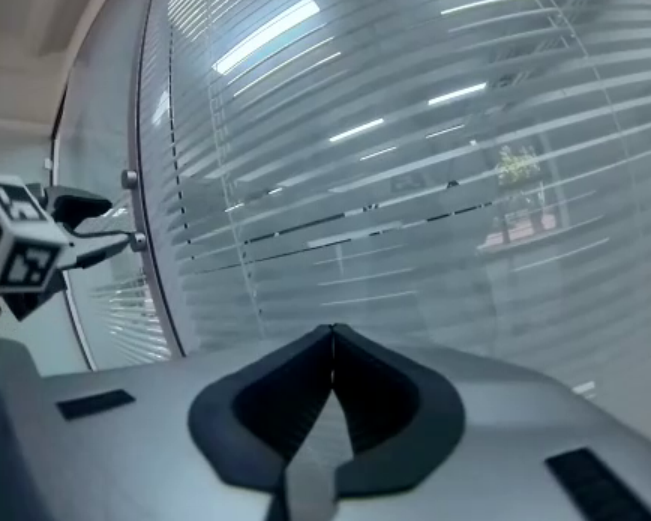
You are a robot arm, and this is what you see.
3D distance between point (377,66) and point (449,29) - 7cm
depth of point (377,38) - 13cm
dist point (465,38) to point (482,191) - 12cm
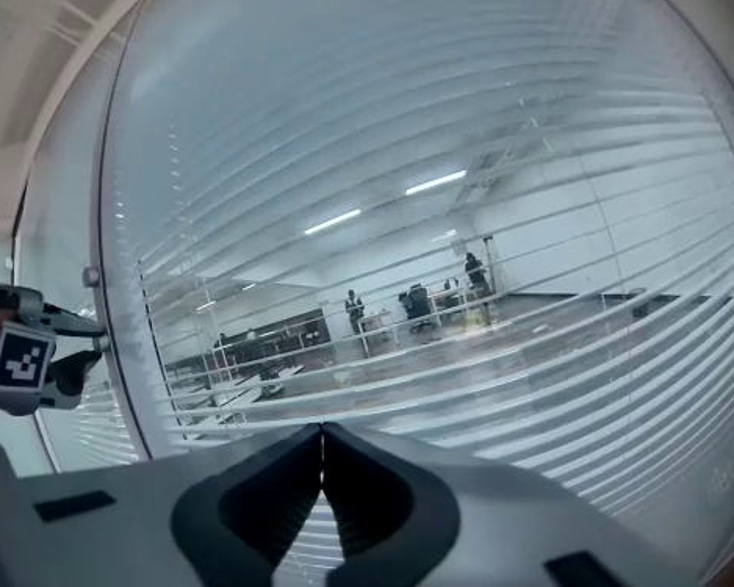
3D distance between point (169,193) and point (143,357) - 21cm
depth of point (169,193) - 21cm
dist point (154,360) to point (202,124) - 30cm
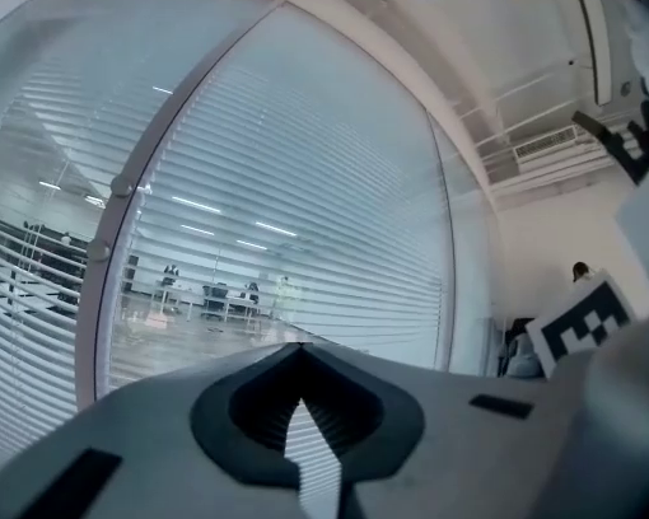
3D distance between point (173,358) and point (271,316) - 17cm
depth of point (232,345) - 27cm
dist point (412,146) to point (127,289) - 106cm
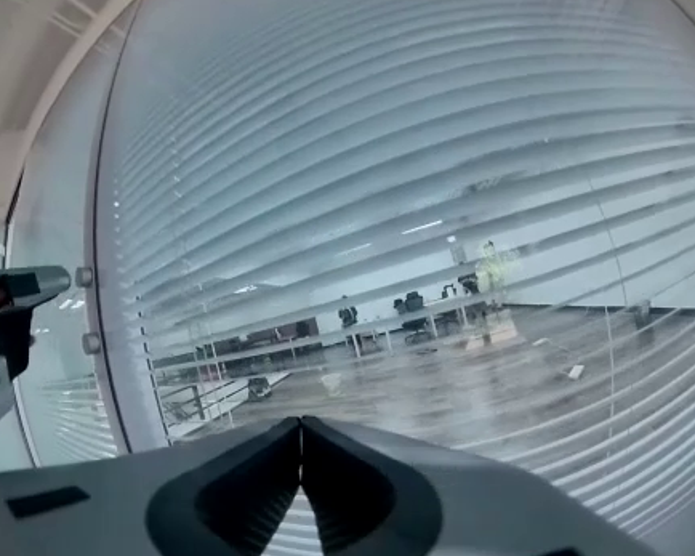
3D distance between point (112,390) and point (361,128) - 41cm
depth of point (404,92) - 18cm
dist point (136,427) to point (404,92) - 46cm
